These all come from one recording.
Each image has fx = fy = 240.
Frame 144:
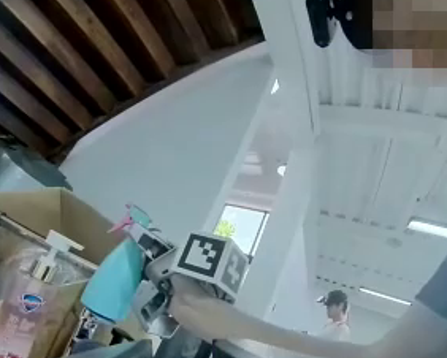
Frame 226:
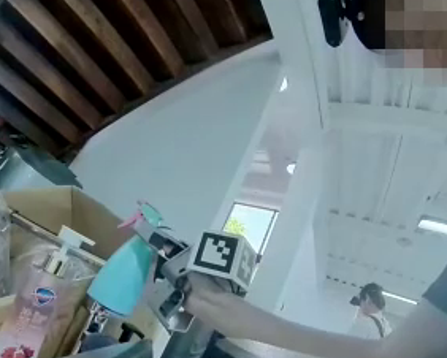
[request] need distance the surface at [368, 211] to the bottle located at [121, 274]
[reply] 339 centimeters
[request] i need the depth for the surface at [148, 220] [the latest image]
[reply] 39 centimeters
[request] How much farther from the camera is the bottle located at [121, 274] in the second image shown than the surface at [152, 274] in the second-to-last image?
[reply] 6 centimeters
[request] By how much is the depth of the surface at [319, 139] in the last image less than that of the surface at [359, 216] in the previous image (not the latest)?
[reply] 106 centimeters
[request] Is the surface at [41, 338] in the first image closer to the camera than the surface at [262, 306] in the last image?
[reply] Yes
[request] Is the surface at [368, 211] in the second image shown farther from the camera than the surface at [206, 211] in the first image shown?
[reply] Yes
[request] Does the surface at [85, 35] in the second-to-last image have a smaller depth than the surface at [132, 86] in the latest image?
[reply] Yes
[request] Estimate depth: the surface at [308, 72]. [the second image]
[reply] 161 centimeters
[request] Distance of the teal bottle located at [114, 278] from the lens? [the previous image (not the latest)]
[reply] 33 centimeters
